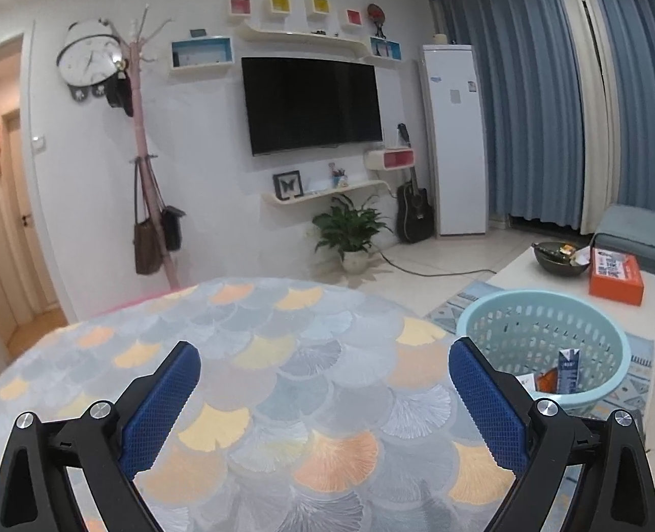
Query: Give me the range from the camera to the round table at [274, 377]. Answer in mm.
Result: 243 millimeters, roughly.
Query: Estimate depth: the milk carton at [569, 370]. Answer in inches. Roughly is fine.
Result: I'd say 14 inches.
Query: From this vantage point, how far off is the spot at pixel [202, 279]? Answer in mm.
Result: I'd say 1745 millimeters.
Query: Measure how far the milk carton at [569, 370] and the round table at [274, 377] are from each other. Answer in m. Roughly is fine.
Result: About 0.43 meters apart.
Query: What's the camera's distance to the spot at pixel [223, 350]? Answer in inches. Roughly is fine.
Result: 11 inches or so.
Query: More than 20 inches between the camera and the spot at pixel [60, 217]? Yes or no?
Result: Yes.
